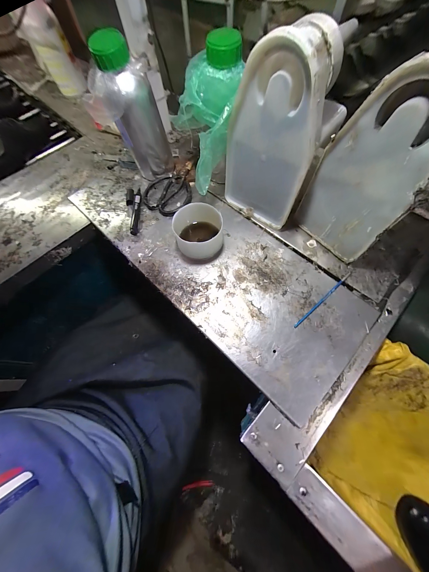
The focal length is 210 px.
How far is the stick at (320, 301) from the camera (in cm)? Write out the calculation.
Endpoints: (294, 328), (350, 272)
Actual size ≈ 13.8 cm
Apparent size = √((350 - 294)² + (328 - 272)²) = 79 px
Distance = focal length · actual size / apparent size = 210 · 13.8 / 79 = 36.7 cm
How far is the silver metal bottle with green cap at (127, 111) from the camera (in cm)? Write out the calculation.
Endpoints: (100, 28), (151, 181)
Actual size ≈ 31.3 cm
Apparent size = √((151 - 100)² + (181 - 28)²) = 161 px
Distance = focal length · actual size / apparent size = 210 · 31.3 / 161 = 40.8 cm
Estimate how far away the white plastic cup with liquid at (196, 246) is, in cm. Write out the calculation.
Endpoints: (197, 202), (197, 261)
Actual size ≈ 11.0 cm
Apparent size = 261 - 202 = 59 px
Distance = focal length · actual size / apparent size = 210 · 11.0 / 59 = 39.2 cm
